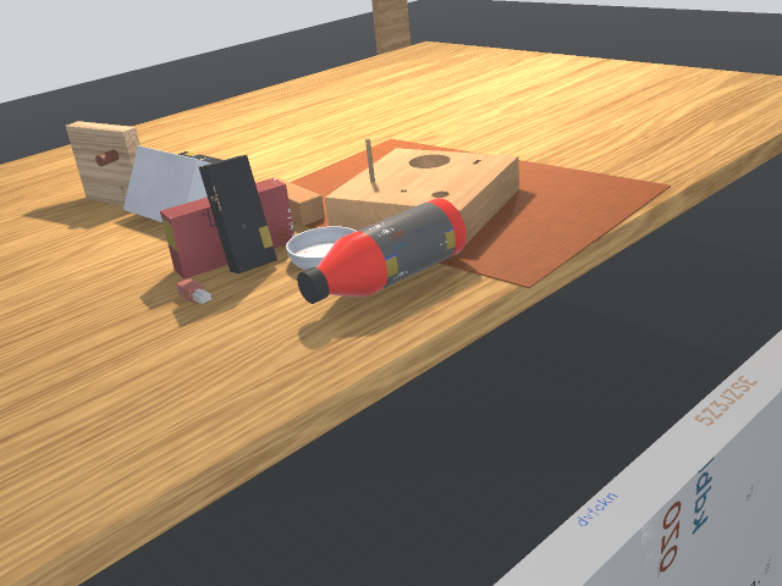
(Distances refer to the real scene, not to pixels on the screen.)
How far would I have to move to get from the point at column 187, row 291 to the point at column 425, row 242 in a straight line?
23.2cm.
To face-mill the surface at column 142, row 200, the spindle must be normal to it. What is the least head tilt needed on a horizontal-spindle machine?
30 degrees.
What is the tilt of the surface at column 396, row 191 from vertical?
90 degrees.
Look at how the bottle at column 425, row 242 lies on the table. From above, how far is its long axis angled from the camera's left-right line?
40 degrees.
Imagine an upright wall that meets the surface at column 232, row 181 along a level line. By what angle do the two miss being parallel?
15 degrees.
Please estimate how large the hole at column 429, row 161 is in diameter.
4.9cm.
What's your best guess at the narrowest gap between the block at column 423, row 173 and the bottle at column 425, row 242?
0.6cm.
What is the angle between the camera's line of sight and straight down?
63 degrees.
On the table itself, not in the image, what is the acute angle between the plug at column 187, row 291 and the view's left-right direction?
47 degrees.
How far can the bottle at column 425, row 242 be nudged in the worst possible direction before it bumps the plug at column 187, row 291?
9.9cm.
